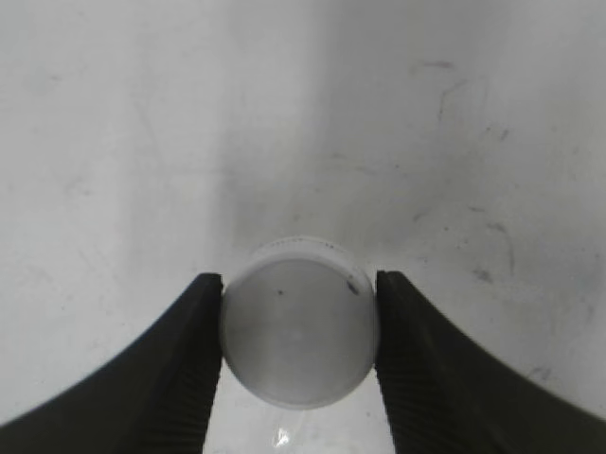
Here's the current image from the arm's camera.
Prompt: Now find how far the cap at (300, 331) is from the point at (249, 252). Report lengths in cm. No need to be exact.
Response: about 4 cm

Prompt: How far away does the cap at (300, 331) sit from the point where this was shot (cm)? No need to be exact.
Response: about 11 cm

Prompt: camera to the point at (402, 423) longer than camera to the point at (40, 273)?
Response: no

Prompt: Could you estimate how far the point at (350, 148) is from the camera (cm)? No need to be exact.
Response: about 13 cm

